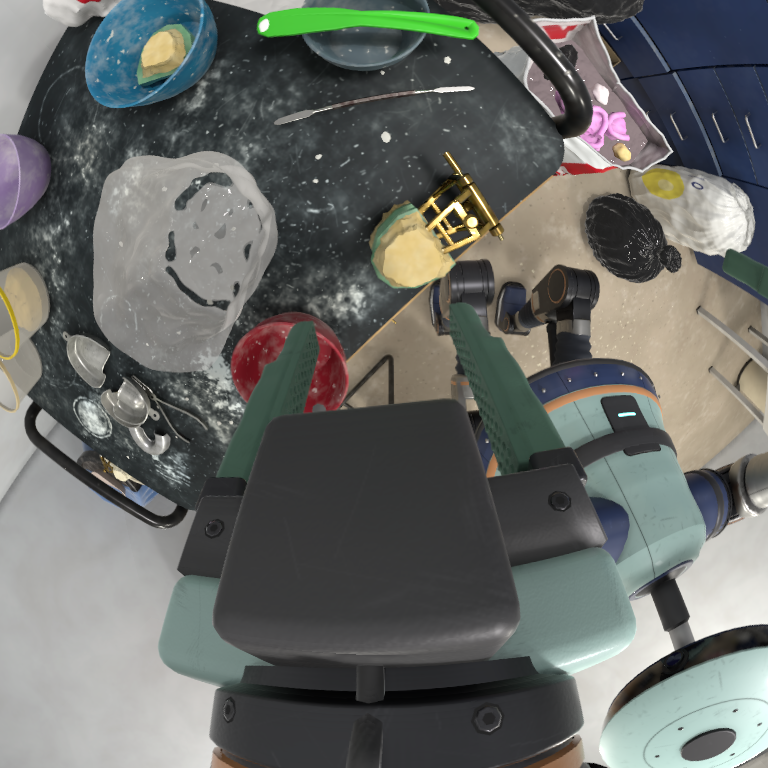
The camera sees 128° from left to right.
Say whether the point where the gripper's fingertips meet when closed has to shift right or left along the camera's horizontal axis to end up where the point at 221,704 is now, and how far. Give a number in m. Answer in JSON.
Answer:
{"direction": "left", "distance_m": 0.022}

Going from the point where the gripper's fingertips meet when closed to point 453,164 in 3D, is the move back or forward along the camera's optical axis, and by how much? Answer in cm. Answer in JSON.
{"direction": "forward", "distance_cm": 6.4}

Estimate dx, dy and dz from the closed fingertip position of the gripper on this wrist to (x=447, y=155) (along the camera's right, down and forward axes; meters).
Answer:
(0.050, -0.151, 0.060)

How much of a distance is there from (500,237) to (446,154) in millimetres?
85

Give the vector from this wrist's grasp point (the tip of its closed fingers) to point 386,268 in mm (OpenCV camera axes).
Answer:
(3, -62, 94)

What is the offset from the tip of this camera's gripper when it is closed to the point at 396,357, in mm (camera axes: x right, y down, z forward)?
(49, -74, 1163)

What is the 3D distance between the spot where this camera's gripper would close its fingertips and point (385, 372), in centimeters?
120.2

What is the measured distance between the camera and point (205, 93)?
218 millimetres

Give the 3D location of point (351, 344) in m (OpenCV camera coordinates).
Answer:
(-0.037, -0.045, 0.388)

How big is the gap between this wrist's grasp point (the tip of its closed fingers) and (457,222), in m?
0.208

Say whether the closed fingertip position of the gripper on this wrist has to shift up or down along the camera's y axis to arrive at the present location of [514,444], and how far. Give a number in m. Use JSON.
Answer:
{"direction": "down", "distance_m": 0.043}

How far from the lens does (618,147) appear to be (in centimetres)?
43.5

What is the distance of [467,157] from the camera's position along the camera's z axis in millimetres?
271

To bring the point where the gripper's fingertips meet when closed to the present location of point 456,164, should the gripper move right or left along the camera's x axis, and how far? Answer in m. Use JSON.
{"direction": "right", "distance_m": 0.058}

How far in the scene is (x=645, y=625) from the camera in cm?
160.6

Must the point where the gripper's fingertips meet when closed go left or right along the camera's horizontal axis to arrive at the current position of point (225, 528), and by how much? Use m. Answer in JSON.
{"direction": "left", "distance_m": 0.031}

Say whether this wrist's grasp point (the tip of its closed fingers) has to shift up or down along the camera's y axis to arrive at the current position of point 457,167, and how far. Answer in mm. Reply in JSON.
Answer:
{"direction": "up", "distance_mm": 143}

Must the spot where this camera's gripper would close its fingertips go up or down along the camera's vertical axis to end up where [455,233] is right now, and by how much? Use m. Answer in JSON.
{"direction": "up", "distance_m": 0.122}
